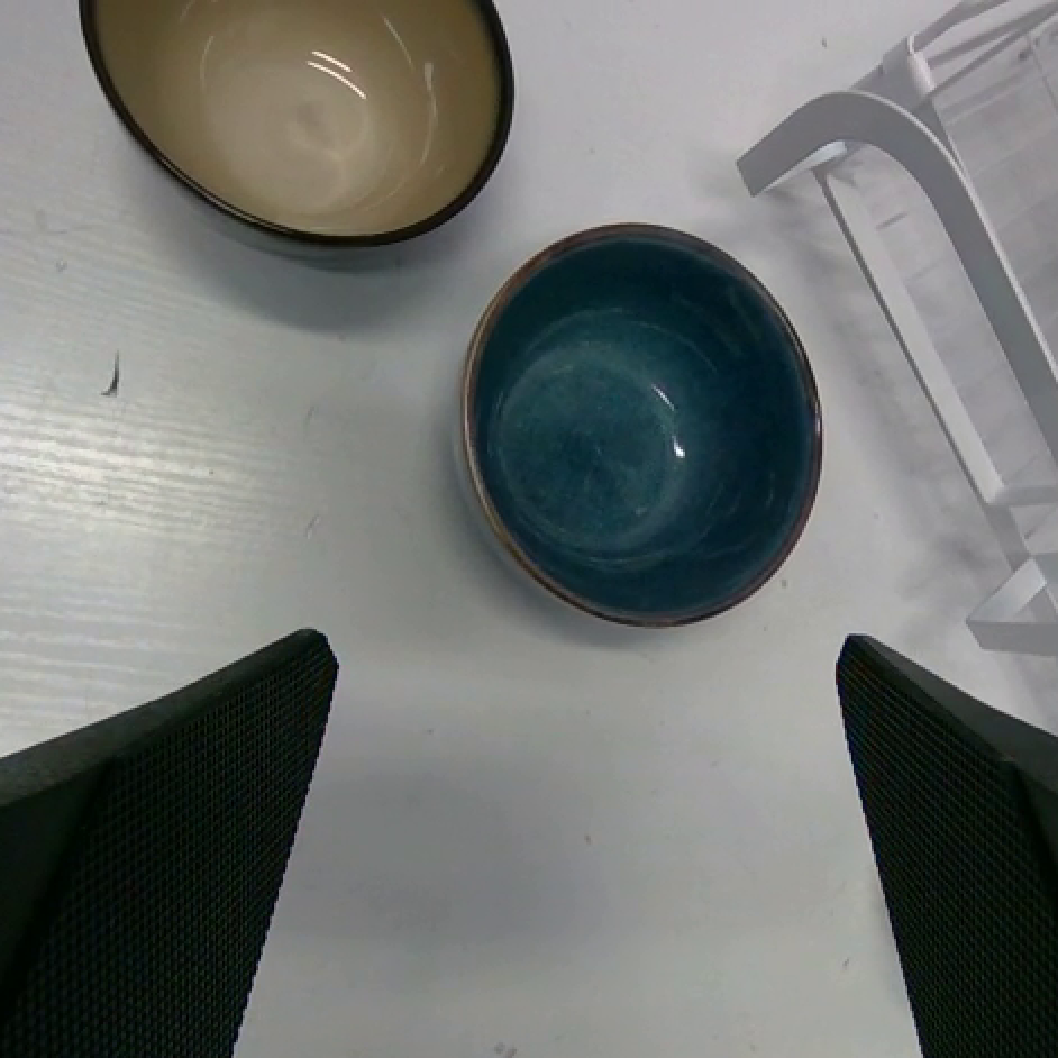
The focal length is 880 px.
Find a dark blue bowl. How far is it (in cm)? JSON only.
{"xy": [641, 423], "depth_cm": 36.7}
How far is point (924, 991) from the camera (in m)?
0.11
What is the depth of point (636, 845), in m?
0.36
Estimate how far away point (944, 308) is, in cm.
45.7
